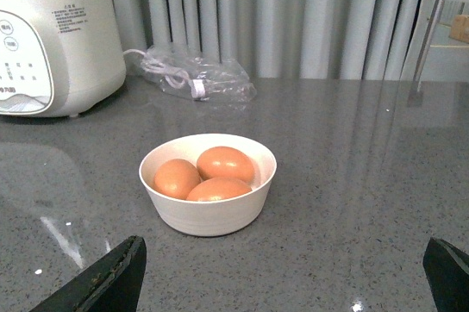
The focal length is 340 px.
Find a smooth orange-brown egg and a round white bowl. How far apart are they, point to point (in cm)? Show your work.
Smooth orange-brown egg: pixel (221, 188), depth ≈ 27.4 cm
Round white bowl: pixel (213, 218), depth ≈ 26.5 cm
Difference across the image ≈ 2.3 cm
Depth difference = 27.4 − 26.5 = 0.9 cm
Straight-line distance = √(difference across the image² + depth difference²) = √(2.3² + 0.9²) = 2.5 cm
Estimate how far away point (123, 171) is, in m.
0.379
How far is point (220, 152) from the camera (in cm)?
32.8
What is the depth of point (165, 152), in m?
0.326
